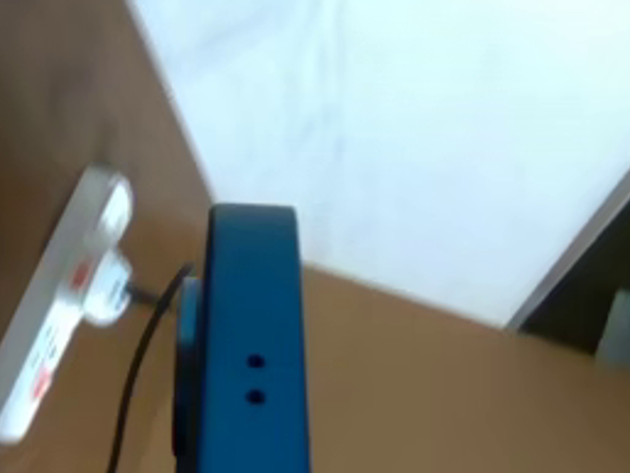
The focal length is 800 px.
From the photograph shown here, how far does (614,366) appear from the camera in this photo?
936mm

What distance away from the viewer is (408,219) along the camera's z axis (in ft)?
2.52

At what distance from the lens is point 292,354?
0.09 metres

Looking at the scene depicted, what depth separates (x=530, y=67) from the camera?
0.49 metres

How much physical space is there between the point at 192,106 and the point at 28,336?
10.31 inches

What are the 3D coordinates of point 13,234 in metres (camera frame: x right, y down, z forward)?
(-0.198, -0.002, 0.504)

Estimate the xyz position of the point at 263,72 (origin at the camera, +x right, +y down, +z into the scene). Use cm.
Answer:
(-4.0, -12.0, 59.7)

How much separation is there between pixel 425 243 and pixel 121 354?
0.32 meters

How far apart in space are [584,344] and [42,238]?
65.2cm

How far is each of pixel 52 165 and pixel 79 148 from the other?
34mm

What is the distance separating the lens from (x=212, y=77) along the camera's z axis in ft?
2.07

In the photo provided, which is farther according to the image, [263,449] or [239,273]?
[239,273]

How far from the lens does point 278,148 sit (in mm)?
718

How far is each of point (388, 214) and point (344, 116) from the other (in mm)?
175

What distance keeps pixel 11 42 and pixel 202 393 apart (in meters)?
0.41

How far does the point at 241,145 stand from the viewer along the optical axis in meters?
0.74

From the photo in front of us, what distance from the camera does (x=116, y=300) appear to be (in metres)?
0.56

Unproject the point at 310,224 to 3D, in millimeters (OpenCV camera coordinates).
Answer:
(-8, -12, 872)

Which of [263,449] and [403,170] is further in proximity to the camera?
[403,170]

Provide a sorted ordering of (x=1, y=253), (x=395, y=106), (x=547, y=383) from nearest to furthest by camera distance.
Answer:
(x=1, y=253) < (x=395, y=106) < (x=547, y=383)

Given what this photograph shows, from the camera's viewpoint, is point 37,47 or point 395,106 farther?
point 395,106

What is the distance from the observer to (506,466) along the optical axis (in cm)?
91.0

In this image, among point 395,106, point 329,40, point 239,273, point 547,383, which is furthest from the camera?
point 547,383
